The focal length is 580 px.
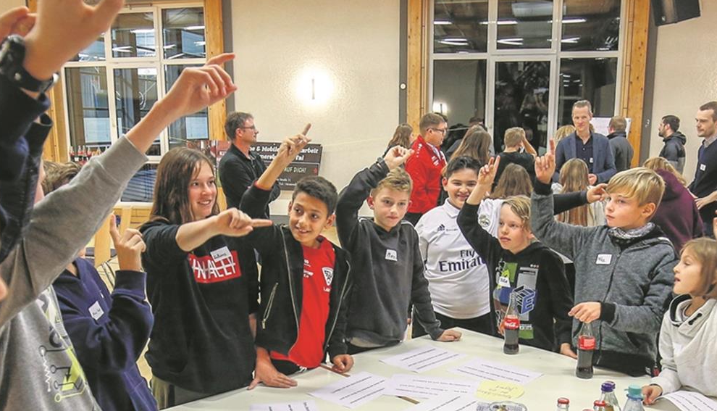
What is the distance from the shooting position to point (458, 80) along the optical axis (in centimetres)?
759

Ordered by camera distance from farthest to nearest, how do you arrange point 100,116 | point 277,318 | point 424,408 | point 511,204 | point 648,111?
point 100,116 > point 648,111 > point 511,204 > point 277,318 > point 424,408

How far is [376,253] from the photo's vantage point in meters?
2.42

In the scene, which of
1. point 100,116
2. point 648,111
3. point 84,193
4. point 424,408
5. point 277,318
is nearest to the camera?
point 84,193

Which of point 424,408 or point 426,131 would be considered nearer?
point 424,408

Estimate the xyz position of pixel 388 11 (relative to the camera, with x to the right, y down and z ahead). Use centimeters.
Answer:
(38, -247, 736)

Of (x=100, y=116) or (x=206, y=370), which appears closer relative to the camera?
(x=206, y=370)

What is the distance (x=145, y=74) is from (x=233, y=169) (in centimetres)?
513

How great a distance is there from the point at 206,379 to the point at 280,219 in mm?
5749

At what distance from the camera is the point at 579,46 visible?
7.27 m

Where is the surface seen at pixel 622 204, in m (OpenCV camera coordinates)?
(1.02, 0.00, 2.28)

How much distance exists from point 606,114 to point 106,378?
23.1 ft

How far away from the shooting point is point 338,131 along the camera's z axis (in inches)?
304

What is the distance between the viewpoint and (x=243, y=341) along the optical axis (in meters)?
1.97

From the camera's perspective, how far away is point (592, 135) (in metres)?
5.61

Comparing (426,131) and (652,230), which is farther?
(426,131)

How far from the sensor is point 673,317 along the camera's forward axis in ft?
6.45

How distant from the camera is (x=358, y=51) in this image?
750cm

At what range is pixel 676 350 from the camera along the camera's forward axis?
1897 millimetres

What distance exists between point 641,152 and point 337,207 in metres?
5.88

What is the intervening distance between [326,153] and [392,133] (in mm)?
930

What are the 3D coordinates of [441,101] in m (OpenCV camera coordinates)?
(1.08, -1.36, 7.60)

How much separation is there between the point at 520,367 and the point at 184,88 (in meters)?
1.53
